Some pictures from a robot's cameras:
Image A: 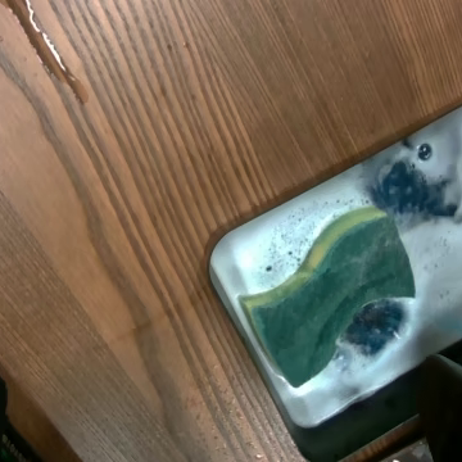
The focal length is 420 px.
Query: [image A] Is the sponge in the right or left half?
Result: Right
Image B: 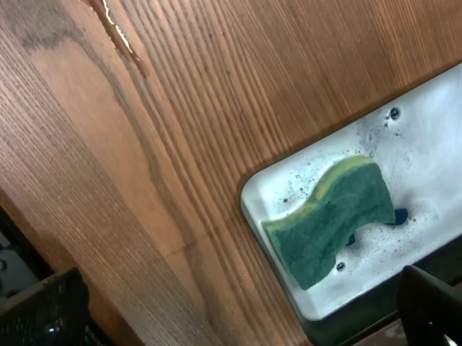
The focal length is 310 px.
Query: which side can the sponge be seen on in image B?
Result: Right
